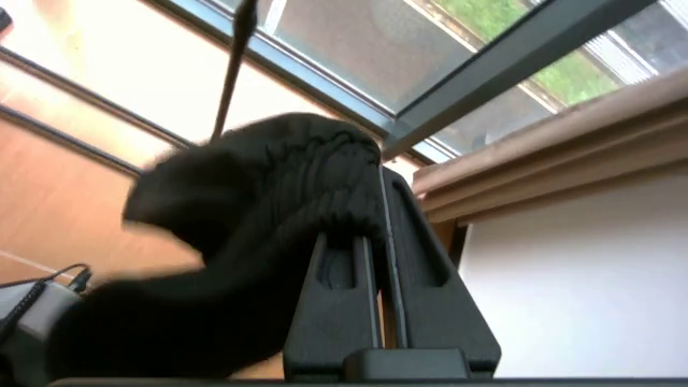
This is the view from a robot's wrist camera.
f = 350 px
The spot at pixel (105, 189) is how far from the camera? Estimated at 42 inches.
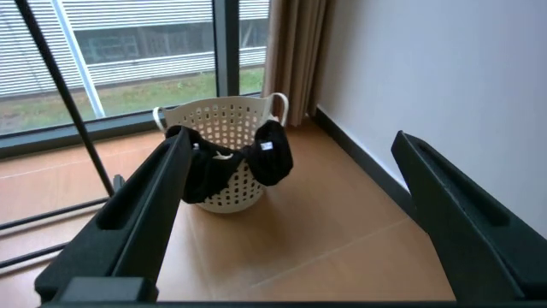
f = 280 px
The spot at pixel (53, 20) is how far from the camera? Estimated at 42 inches.
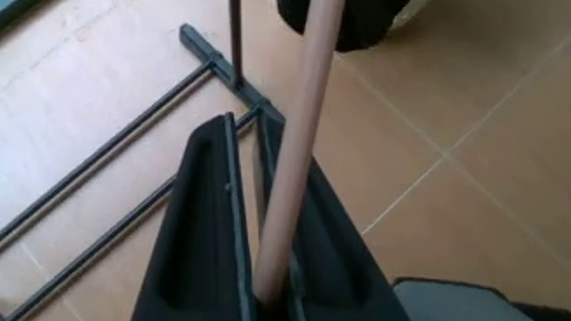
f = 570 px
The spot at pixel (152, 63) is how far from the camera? Estimated at 52 inches.
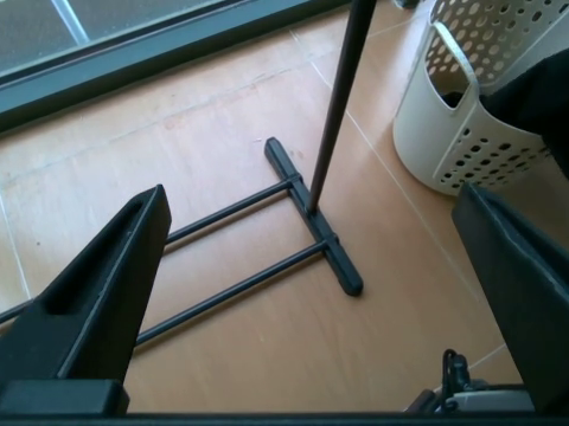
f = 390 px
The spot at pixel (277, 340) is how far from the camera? Estimated at 30 inches.
